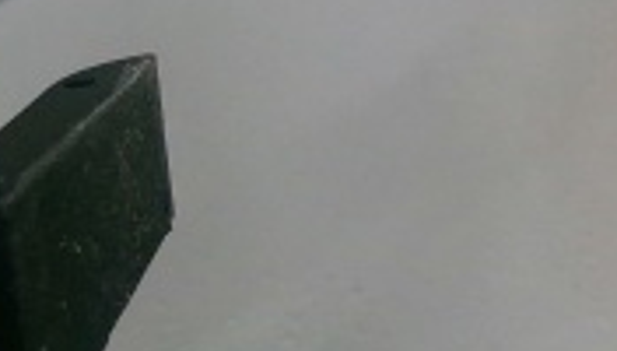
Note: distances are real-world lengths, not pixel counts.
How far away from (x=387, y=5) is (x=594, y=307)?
105 millimetres

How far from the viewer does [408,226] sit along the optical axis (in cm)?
20.4

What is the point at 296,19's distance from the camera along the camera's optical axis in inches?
8.91

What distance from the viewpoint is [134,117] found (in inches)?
3.92

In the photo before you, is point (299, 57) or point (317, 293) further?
point (299, 57)

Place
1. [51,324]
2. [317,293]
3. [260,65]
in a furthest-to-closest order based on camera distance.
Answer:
[260,65] → [317,293] → [51,324]

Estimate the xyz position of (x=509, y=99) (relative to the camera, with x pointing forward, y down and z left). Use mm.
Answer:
(214, -22, -58)

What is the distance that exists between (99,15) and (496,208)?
0.418 feet

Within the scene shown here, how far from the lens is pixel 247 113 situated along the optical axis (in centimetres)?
21.7

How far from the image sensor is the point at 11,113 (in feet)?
0.723

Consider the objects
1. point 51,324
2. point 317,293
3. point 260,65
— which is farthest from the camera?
point 260,65

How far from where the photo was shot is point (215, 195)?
21.0cm

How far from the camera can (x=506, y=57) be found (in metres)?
0.219

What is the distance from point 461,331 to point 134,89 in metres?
0.123

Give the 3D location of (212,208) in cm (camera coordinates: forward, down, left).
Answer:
(20.8, 0.9, 2.5)

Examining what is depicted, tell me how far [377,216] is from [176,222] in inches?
2.07

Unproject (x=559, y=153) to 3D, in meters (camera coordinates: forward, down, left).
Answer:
(0.208, -0.006, -0.071)

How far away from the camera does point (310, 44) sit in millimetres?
223

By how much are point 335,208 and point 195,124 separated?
4.6 centimetres

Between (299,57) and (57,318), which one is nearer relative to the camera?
(57,318)

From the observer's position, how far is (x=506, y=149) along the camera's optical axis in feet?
0.686

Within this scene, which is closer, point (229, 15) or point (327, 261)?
point (327, 261)

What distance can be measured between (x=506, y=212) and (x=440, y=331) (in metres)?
0.037
